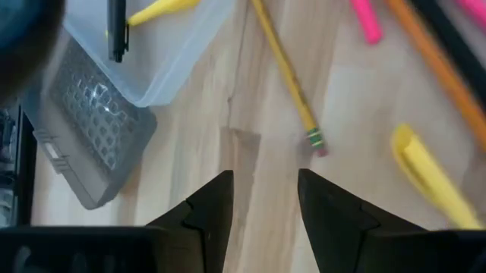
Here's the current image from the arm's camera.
From the lens, the yellow highlighter at (419, 166) is about 14.5 cm away.
Measured left/right from the fingertips, the yellow pencil at (314, 135) sits 4.0 cm right.
With the gripper as reference, the yellow highlighter at (419, 166) sits to the right.
Measured along the approach axis, the fingertips are short of the yellow pencil at (314, 135) by 7.1 cm.
